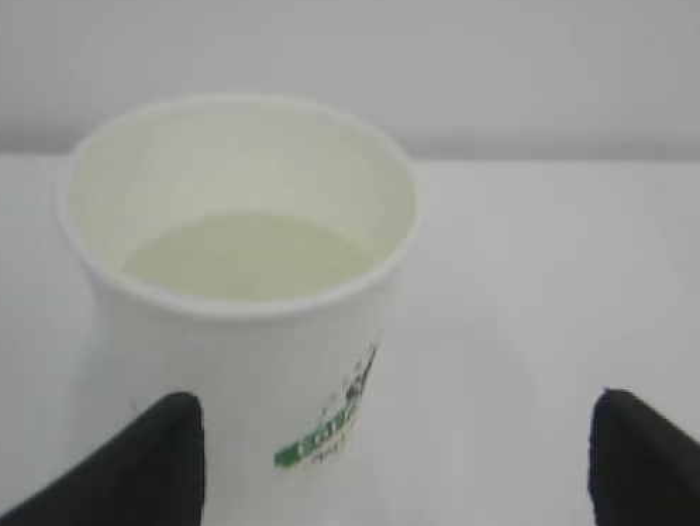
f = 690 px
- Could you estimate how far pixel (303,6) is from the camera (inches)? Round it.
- It's about 14 in away.
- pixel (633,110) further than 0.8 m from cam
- nope
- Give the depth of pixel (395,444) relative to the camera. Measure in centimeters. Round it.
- Looks like 25 cm.
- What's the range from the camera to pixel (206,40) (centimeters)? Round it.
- I'd estimate 36 cm.
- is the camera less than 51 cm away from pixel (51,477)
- yep
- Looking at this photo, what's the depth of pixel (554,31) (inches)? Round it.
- Maybe 15 in.
